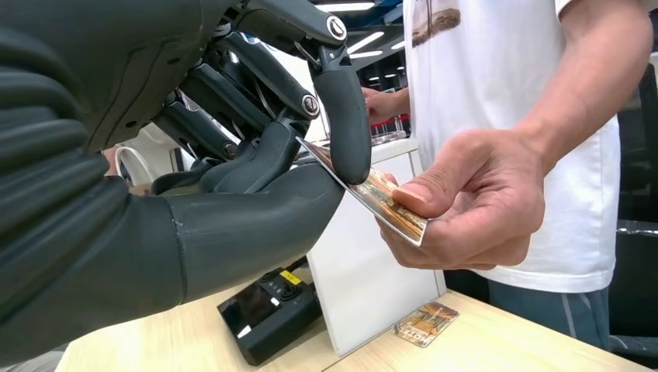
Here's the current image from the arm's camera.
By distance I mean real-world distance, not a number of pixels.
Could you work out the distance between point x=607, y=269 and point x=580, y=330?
~8.8 centimetres
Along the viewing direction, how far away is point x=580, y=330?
~43.5 centimetres
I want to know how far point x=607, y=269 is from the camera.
~42.1 centimetres
